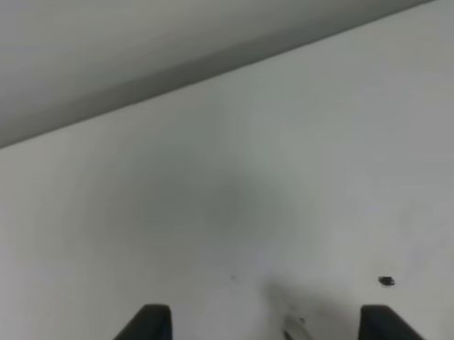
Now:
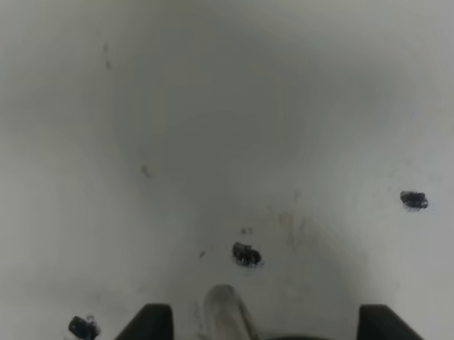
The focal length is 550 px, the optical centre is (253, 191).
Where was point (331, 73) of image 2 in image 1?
[328, 216]
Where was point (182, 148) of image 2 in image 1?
[252, 264]
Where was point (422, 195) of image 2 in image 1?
[390, 277]
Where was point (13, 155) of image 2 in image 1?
[160, 277]
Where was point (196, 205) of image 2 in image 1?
[263, 294]
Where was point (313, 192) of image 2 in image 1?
[328, 281]
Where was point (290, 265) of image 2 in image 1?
[321, 325]
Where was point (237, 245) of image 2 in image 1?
[289, 316]
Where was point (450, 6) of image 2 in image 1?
[386, 177]
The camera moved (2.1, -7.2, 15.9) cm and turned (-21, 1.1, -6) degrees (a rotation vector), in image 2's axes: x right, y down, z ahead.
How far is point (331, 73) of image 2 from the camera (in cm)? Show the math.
Same point in image 1: (328, 216)
Lens distortion: small
Without the rotation = (328, 216) rotated by (21, -1.1, 6) degrees = (328, 16)
Shift in y = 16 - 73 = -57 px
Pixels from centre = 16 - 191 = -175 px
Depth = (focal length * move down - pixels from centre * move ahead) / shift = (550 * (-7.2) - (-175) * 15.9) / (-57) = (-3960 - (-2782.5)) / (-57) = -1177.5 / (-57) = 20.7 cm
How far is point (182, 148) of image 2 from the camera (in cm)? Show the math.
Same point in image 1: (252, 264)
Lens distortion: small
Without the rotation = (252, 264) rotated by (21, -1.1, 6) degrees = (244, 59)
Shift in y = 59 - 148 = -89 px
Pixels from centre = 59 - 191 = -132 px
Depth = (focal length * move down - pixels from centre * move ahead) / shift = (550 * (-7.2) - (-132) * 15.9) / (-89) = (-3960 - (-2098.8)) / (-89) = -1861.2 / (-89) = 20.9 cm
